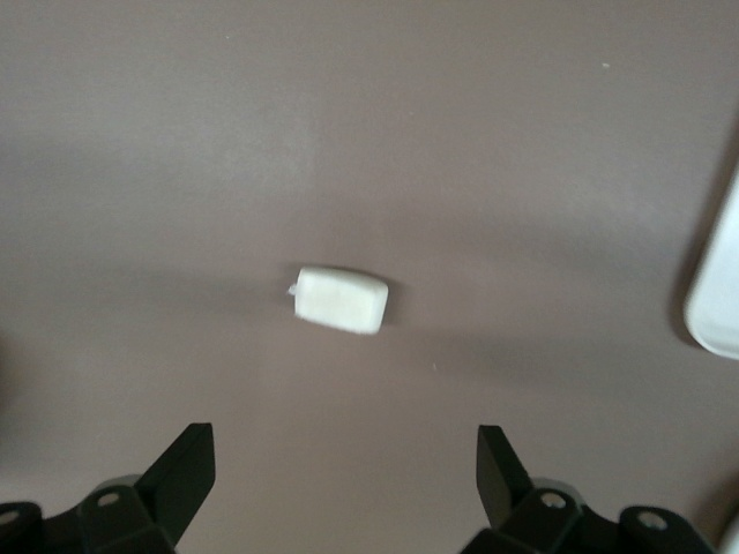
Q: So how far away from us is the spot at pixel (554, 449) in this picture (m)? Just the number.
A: 0.363
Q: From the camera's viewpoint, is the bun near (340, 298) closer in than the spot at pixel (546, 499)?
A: no
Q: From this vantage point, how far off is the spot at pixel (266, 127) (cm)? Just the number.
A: 32.3
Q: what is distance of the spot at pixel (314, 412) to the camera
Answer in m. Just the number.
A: 0.365
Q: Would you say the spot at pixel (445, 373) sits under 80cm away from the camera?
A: yes
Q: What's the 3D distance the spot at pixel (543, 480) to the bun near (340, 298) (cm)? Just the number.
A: 23.3
